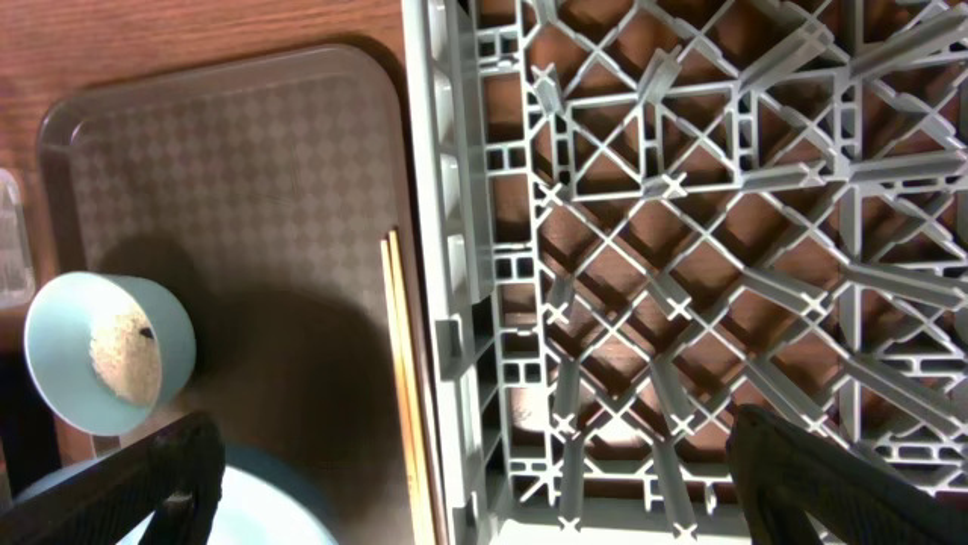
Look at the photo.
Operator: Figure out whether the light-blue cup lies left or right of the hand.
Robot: Left.
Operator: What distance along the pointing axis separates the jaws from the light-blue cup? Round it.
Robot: Approx. 25 centimeters.
